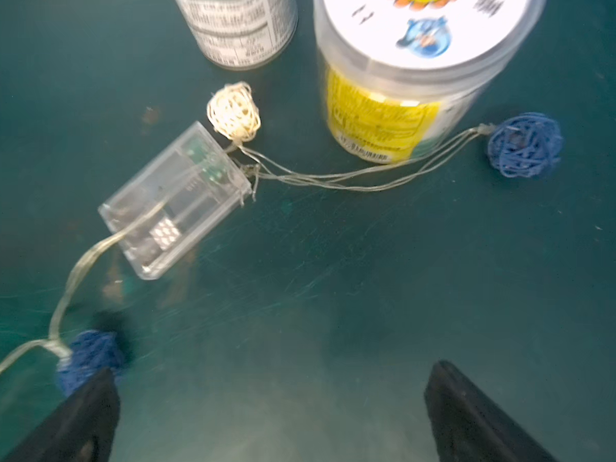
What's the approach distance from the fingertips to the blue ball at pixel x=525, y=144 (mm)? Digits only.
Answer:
112
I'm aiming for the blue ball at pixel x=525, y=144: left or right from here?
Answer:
right
